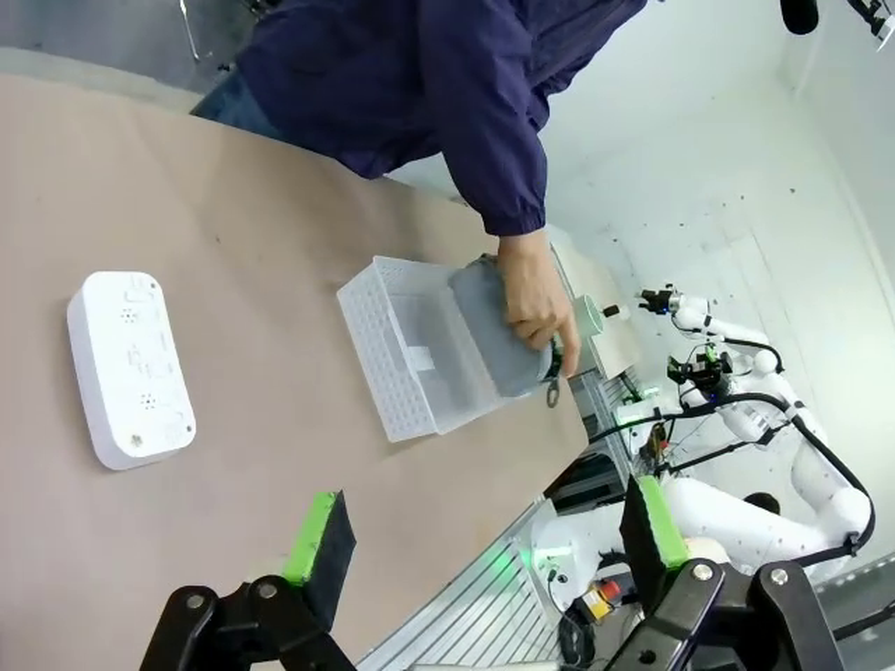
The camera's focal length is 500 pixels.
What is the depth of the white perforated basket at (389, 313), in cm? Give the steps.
Real span ≈ 21.7 cm
Edge pixels: (385, 257), (450, 429)
Apparent span = √((450 − 385)² + (429 − 257)²) = 184 px
Distance from the camera = focal length × real span ÷ apparent span = 500 × 21.7 ÷ 184 = 59.0 cm
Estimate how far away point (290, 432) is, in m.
0.467
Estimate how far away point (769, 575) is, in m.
0.086
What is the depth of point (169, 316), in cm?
39.2
